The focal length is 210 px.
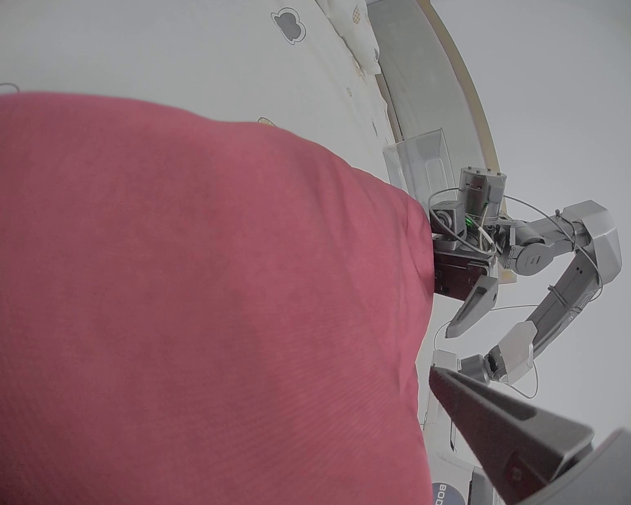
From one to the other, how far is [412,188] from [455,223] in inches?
13.24

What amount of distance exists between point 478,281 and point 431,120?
870 millimetres

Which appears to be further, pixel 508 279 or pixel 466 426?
pixel 508 279

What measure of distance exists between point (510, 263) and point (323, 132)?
27.9 centimetres

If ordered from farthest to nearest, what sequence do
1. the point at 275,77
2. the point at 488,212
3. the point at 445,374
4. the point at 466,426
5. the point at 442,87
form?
the point at 442,87
the point at 488,212
the point at 275,77
the point at 445,374
the point at 466,426

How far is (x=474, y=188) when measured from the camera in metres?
0.201

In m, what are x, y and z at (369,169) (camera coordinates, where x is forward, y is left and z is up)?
(0.341, -0.089, 0.142)

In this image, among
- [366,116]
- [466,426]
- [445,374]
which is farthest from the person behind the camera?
[366,116]

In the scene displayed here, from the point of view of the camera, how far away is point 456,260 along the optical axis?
0.181 meters

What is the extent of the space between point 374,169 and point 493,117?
0.871 m

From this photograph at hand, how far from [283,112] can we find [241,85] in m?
0.042

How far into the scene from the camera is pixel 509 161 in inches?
26.79

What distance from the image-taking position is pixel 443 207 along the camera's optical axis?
0.636ft

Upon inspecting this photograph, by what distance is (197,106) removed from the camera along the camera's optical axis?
3.36 inches

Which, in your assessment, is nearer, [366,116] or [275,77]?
[275,77]

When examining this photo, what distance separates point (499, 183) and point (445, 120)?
76.8cm

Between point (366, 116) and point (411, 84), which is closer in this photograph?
point (366, 116)

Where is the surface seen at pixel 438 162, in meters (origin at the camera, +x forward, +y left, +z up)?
(0.422, -0.277, 0.210)

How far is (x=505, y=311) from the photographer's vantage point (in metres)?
0.797

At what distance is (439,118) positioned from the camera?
70.2cm

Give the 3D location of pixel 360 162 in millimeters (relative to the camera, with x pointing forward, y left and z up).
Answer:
(299, -65, 135)

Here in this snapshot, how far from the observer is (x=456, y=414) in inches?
2.19

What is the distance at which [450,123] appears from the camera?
27.08 inches
